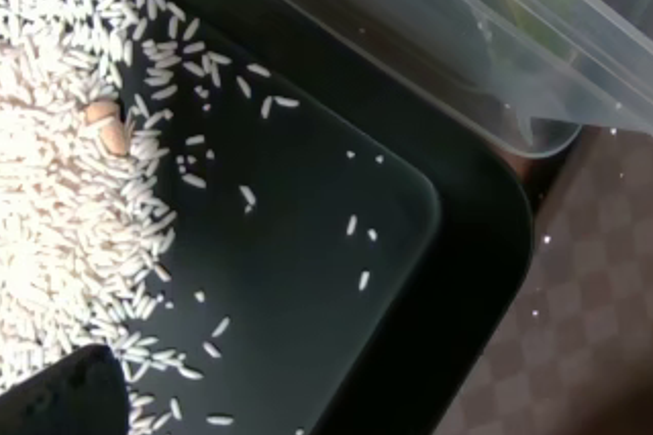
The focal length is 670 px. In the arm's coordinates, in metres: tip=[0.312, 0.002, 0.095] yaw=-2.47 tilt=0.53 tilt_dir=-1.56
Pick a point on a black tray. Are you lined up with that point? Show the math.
Black tray: pixel (345, 215)
Going straight down, the gripper lands at: (267, 243)
Error right in the image ≈ 0.023 m
Error up in the image ≈ 0.008 m
Image right, in the arm's axes = (cos(yaw), sin(yaw)) = (cos(-2.47), sin(-2.47)) = (-0.783, -0.622)
Image up, in the arm's axes = (-sin(yaw), cos(yaw)) = (0.622, -0.783)
Move = error right × image right + error up × image up = 0.023 × (-0.783, -0.622) + 0.008 × (0.622, -0.783) = (-0.013, -0.021) m
Goal = tip + move = (0.312, 0.002) + (-0.013, -0.021) = (0.299, -0.019) m
Length of the move = √((-0.013)² + (-0.021)²) = 0.025 m
Lined up (within 0.02 m)? 0.025 ≥ 0.02, so no
